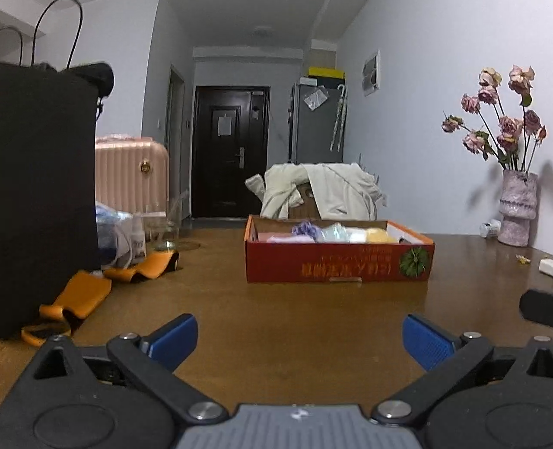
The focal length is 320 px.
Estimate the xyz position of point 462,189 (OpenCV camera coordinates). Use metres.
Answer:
(0.833, -0.165, 1.278)

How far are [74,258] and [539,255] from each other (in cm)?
111.7

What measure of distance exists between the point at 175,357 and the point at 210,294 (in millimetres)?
361

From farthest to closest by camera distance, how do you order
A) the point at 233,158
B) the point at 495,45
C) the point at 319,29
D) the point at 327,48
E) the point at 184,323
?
the point at 233,158 > the point at 327,48 > the point at 319,29 > the point at 495,45 > the point at 184,323

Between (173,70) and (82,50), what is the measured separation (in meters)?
1.252

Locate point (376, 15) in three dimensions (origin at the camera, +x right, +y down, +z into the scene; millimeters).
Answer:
(807, -1801, 2238)

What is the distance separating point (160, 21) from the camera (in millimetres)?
2683

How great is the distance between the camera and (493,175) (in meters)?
1.052

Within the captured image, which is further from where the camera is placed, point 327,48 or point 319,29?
point 327,48

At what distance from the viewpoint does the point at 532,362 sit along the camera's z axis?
0.064 metres

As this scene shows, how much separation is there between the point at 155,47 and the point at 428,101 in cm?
260.6

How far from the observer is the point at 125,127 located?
8.884 feet

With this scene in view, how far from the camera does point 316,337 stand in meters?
0.354

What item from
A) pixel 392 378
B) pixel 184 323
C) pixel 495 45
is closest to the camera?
pixel 184 323

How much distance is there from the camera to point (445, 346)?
0.097 metres

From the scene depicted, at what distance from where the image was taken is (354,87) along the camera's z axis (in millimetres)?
2930

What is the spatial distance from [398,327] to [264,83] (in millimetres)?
5032

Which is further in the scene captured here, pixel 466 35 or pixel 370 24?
pixel 370 24

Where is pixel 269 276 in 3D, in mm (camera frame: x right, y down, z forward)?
(-12, 84, 518)

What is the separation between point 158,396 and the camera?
6.3cm

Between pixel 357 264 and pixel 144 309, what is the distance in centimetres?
33.9

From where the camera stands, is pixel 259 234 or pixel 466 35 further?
pixel 466 35

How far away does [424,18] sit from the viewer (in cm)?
146.9
